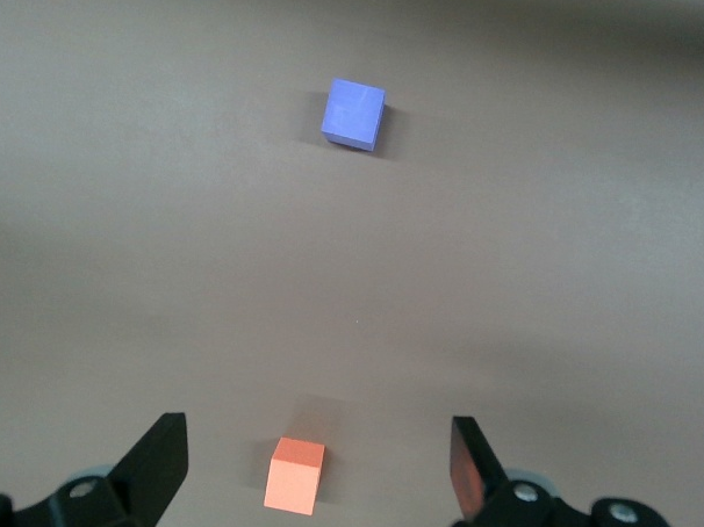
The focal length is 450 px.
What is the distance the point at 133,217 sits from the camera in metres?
0.581

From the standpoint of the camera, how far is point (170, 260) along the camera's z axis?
58.4 cm

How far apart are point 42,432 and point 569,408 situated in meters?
0.713

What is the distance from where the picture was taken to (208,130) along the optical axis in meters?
0.565

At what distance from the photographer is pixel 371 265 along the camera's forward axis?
1.880 ft

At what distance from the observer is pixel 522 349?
0.575 m

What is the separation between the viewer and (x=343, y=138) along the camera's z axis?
511 mm

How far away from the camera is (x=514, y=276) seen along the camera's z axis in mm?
566

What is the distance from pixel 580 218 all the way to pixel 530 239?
6.6cm

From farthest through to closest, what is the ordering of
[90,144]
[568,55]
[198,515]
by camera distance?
[198,515] > [90,144] > [568,55]

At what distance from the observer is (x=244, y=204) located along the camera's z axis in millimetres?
572

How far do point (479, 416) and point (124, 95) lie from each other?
61.5 centimetres

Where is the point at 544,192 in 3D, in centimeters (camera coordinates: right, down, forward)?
(23.8, -8.9, 55.4)

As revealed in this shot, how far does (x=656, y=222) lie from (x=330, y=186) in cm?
40.8

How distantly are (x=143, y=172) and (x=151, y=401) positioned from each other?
0.305 meters

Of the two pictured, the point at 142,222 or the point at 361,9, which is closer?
the point at 361,9

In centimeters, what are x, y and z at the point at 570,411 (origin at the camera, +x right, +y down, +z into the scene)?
(28.4, 19.2, 58.0)

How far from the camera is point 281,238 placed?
0.575 metres

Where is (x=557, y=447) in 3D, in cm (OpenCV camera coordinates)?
(26.9, 24.1, 58.6)

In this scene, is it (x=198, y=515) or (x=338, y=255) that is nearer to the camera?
(x=338, y=255)

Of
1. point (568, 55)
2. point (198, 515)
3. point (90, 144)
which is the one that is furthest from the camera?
point (198, 515)

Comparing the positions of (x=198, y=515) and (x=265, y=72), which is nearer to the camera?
(x=265, y=72)

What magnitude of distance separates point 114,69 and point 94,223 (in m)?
0.198
